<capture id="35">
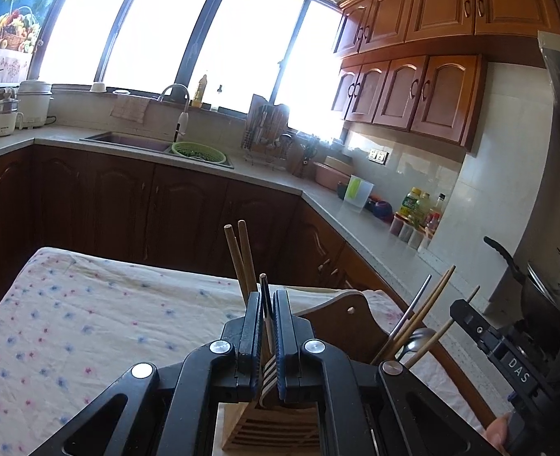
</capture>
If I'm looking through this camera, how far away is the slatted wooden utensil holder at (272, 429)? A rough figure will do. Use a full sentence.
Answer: The range from the camera to the slatted wooden utensil holder at (272, 429) is 158 mm.
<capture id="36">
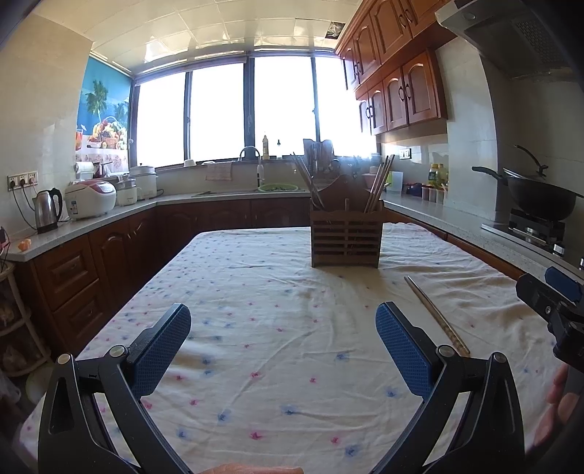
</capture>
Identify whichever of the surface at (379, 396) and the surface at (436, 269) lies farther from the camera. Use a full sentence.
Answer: Measured from the camera, the farther of the surface at (379, 396) and the surface at (436, 269) is the surface at (436, 269).
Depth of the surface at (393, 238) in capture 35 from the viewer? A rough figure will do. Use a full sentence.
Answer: Measured from the camera, the surface at (393, 238) in capture 35 is 996 mm away.
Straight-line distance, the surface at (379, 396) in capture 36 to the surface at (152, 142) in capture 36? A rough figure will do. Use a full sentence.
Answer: A string stretched from the surface at (379, 396) in capture 36 to the surface at (152, 142) in capture 36 would measure 2636 mm.
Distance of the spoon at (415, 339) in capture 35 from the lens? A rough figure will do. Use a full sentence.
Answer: Relative to the camera, the spoon at (415, 339) in capture 35 sits at a depth of 200 mm.
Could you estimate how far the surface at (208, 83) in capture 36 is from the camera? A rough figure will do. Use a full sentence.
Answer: As far as I can tell, the surface at (208, 83) in capture 36 is 1855 mm from the camera.
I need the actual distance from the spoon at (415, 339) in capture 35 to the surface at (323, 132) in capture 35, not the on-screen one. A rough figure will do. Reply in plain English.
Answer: Straight-line distance, the spoon at (415, 339) in capture 35 to the surface at (323, 132) in capture 35: 1865 mm.
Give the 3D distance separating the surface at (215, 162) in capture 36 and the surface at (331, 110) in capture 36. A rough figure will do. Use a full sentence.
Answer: Measured point to point, the surface at (215, 162) in capture 36 and the surface at (331, 110) in capture 36 are 1273 mm apart.
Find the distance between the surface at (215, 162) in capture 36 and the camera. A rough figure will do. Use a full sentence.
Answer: The distance from the camera to the surface at (215, 162) in capture 36 is 2057 mm.
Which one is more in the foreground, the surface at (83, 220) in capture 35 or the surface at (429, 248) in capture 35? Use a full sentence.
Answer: Of the surface at (429, 248) in capture 35 and the surface at (83, 220) in capture 35, the one nearer the lens is the surface at (429, 248) in capture 35.
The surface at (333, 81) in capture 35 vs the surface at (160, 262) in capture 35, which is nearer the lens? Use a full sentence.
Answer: Measured from the camera, the closer of the surface at (333, 81) in capture 35 and the surface at (160, 262) in capture 35 is the surface at (160, 262) in capture 35.
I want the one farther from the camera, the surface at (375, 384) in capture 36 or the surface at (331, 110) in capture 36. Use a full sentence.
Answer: Comparing how far the surface at (375, 384) in capture 36 and the surface at (331, 110) in capture 36 are from the camera, the farther is the surface at (331, 110) in capture 36.
